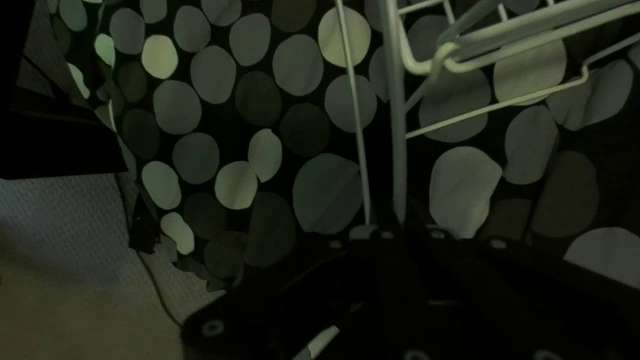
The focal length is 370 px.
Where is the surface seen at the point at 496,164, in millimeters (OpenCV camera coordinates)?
(175, -17, 371)

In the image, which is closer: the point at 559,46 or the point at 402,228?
the point at 402,228

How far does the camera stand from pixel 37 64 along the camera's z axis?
113.5 centimetres

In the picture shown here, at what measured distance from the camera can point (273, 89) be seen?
1.206 ft

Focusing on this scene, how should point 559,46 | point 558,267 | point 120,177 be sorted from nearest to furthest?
1. point 558,267
2. point 559,46
3. point 120,177

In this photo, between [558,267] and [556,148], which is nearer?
[558,267]

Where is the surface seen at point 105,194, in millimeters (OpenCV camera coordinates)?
(-724, 44, 1225)

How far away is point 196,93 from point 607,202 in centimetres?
42.2

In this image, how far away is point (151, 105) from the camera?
1.287 ft

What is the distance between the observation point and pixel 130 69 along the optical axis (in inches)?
15.16

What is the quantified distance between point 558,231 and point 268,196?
29.4 cm

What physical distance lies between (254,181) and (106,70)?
0.218m

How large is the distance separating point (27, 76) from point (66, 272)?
2.137 feet

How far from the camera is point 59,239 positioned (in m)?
1.251

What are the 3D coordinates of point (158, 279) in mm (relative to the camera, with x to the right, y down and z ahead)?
(-554, 332, 1239)

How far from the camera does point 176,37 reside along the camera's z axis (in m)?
0.374

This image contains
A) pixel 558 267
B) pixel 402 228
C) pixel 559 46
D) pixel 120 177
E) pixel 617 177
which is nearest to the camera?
pixel 558 267

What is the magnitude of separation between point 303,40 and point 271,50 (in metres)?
0.034

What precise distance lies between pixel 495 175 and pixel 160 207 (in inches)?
14.53

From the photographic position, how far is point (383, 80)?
35.7 centimetres

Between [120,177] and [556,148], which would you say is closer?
[556,148]

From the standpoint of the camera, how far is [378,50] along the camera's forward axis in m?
0.354

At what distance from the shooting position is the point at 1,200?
1251 millimetres
